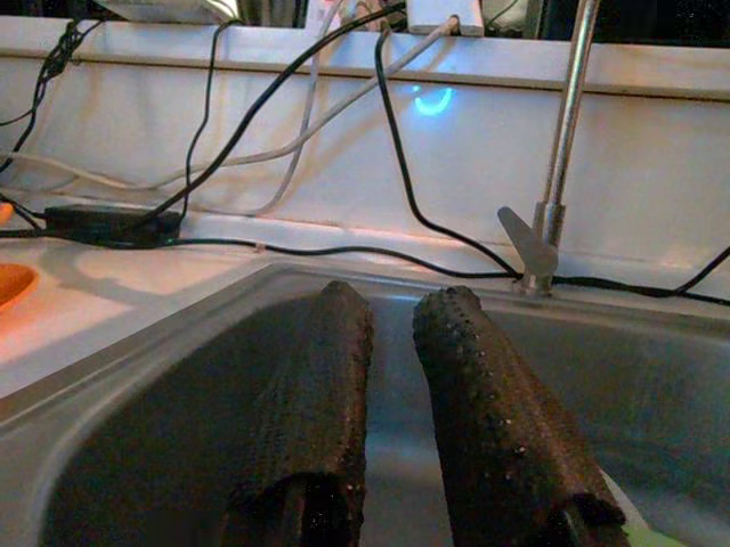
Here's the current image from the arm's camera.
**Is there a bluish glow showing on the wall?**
Yes, a small bright blue glow shows on the wall.

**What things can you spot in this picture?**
I can see a metal sink, a faucet, black and white cables, a black box on the counter, part of an orange object, and two dark textured gripper fingers.

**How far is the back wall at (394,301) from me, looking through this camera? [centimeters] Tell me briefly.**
44 cm.

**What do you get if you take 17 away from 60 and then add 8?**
You get 51, because 60 minus 17 is 43 and 43 plus 8 is 51.

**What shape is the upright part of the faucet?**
It is a long, thin, straight tube.

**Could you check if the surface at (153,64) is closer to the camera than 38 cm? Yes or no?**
No.

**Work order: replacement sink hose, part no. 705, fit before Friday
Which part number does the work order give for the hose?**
Part no. 705

